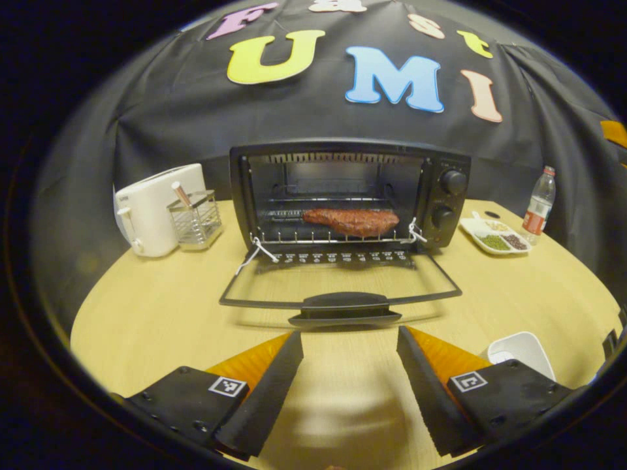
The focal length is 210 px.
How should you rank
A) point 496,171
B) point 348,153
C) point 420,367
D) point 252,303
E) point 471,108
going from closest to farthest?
point 420,367 → point 252,303 → point 348,153 → point 471,108 → point 496,171

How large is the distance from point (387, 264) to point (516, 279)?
0.860 feet

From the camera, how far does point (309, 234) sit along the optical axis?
338 millimetres

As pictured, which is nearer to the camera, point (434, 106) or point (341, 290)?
point (341, 290)

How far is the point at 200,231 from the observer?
1.289ft

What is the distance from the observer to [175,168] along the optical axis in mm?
461

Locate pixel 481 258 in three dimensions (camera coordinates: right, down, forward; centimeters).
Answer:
(32.8, 5.2, 31.1)

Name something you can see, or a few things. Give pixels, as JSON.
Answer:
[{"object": "glass door", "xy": [342, 287]}, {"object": "electric oven", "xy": [348, 196]}, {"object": "wire rack", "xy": [332, 235]}, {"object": "white tray", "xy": [522, 352]}, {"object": "table", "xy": [153, 313]}]

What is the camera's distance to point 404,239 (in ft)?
1.044

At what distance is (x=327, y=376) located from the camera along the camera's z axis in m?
0.163

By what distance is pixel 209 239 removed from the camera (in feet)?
1.375

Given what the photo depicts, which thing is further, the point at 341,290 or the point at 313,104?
the point at 313,104

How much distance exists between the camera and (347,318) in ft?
0.689

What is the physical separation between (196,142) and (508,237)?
0.979 meters

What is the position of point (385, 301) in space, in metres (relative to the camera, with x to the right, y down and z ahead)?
(0.076, 0.083, 0.206)

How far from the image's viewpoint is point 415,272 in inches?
11.63

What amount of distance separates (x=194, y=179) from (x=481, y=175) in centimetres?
97.7

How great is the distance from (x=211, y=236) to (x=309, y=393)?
1.284 ft
